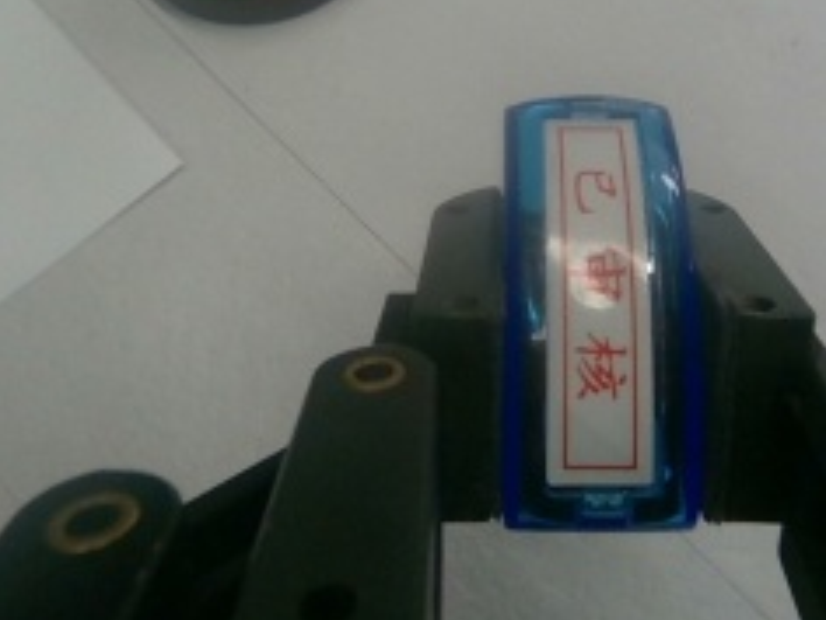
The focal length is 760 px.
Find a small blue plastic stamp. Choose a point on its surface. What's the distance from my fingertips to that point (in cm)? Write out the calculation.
Where the fingertips would meet: at (569, 253), depth ≈ 11.2 cm
Small blue plastic stamp: at (600, 422), depth ≈ 8.0 cm
Ahead = object depth - fingertip depth = 8.0 - 11.2 = -3.2 cm
Right of the fingertips ≈ 0.1 cm
Down from the fingertips ≈ 1.6 cm
Distance = √(ahead² + right² + down²) = √((-3.2)² + 0.1² + 1.6²) = 3.6 cm
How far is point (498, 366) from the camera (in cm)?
7.6
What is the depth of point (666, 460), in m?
0.081
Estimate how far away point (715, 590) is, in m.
0.148
